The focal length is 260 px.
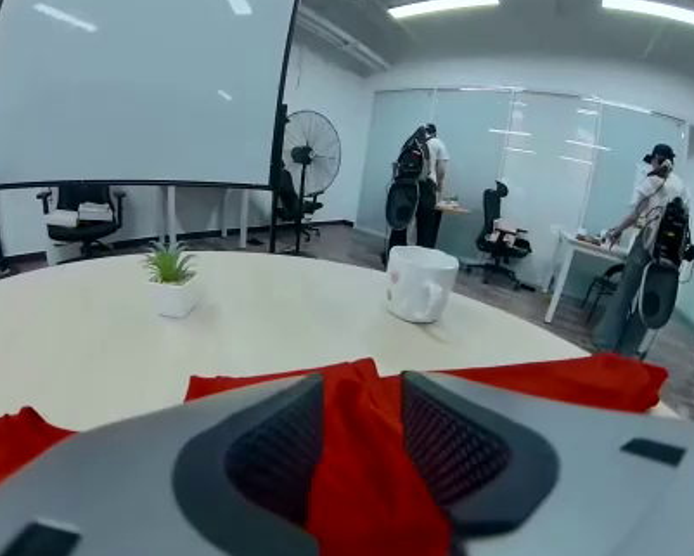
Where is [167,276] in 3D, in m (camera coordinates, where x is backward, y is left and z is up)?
(-0.272, 0.209, -0.002)

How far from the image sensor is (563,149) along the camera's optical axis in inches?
88.38

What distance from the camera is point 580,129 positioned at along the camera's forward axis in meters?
2.04

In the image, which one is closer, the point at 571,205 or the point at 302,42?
the point at 571,205

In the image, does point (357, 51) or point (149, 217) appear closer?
point (149, 217)

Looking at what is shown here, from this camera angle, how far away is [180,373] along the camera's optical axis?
212 millimetres

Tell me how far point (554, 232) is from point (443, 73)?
103.92 inches

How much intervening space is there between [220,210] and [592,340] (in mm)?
3973

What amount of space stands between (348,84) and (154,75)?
3728mm

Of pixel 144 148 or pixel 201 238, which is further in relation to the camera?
pixel 201 238

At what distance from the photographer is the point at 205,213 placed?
275.5 centimetres

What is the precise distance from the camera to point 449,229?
343.0 cm

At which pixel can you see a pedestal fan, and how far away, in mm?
(314, 155), 2241 mm

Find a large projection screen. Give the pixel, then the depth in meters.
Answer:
(139,68), 0.557 meters

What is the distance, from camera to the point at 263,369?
23.9 cm

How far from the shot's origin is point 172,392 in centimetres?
19.1

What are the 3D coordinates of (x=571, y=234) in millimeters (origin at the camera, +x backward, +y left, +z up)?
(-2043, -2210, 370)

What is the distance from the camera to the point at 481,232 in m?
2.83

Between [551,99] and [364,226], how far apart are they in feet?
10.83
